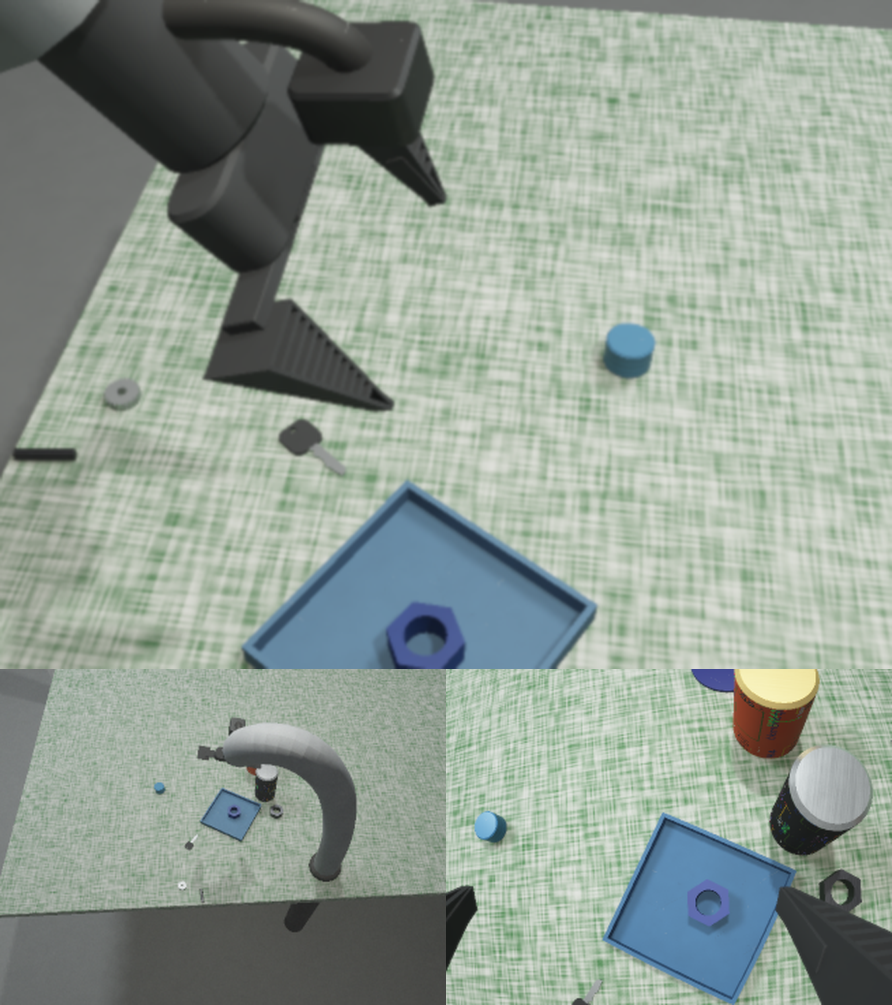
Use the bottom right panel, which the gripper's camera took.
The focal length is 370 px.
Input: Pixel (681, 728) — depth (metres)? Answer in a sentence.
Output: Seen from the camera, pixel (681, 728) lies at a depth of 0.407 metres.
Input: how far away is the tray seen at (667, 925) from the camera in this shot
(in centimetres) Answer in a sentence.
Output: Relative to the camera, the tray seen at (667, 925) sits at a depth of 36.3 centimetres.
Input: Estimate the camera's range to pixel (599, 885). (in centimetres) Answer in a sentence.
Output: Seen from the camera, pixel (599, 885) lies at a depth of 38.3 centimetres.
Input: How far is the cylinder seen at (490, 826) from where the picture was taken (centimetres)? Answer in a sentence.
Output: In this image, the depth of the cylinder seen at (490, 826) is roughly 39.0 centimetres.
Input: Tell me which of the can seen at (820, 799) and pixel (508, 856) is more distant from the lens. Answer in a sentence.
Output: Of the pair the can seen at (820, 799) and pixel (508, 856), the one farther out is pixel (508, 856).
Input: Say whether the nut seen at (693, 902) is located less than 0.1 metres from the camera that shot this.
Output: no
